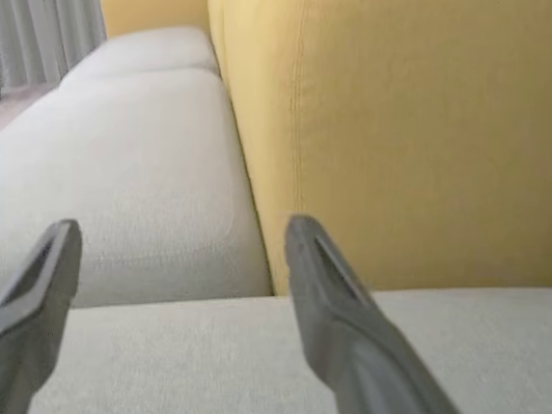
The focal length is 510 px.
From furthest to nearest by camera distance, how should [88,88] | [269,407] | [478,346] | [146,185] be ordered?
[88,88]
[146,185]
[478,346]
[269,407]

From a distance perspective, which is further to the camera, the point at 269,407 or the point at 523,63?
the point at 523,63

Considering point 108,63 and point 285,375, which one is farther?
point 108,63

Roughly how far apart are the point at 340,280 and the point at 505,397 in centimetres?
29.6

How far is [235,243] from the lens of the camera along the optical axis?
63.8 cm

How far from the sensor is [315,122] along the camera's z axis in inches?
19.51

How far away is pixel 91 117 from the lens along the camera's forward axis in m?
1.028

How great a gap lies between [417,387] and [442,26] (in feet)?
1.464

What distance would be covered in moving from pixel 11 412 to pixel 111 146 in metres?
0.828

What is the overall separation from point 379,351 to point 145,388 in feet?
0.967

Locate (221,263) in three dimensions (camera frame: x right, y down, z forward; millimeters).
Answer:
(-66, 68, 618)

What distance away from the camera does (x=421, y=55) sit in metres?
0.473

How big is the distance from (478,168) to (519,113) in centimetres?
5.9

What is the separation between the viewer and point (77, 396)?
12.93 inches

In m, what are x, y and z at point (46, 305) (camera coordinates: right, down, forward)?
(-0.038, 0.017, 0.080)

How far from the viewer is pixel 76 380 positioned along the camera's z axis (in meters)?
0.342

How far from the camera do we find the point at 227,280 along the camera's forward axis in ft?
2.027

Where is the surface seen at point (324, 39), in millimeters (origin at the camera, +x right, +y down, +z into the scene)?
(41, -148, 467)

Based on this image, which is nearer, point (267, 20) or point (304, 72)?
point (304, 72)

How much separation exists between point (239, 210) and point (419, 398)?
63.3 centimetres

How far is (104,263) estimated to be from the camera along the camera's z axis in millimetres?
583

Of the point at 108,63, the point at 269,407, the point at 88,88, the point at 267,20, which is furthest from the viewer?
the point at 108,63

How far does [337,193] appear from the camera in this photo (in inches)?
20.68
